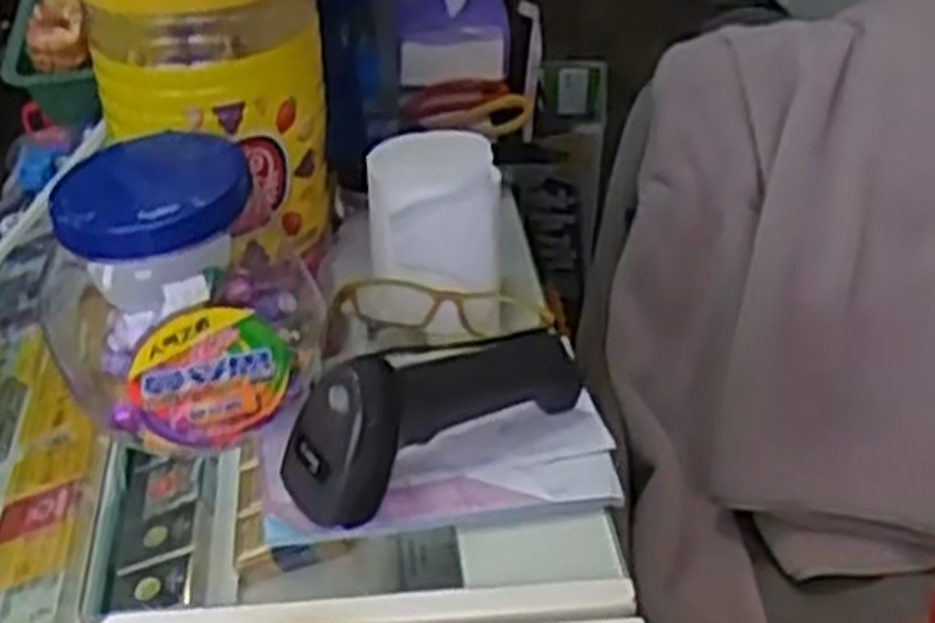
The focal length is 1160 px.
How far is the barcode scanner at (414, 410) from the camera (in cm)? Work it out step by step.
Edge pixels: (283, 486), (557, 334)
True span ≈ 17.3 cm
Span in pixels = √((557 − 283)² + (486 − 334)²) = 313 px
Distance from the camera = focal length × true span / span in pixels = 1160 × 17.3 / 313 = 64.1 cm
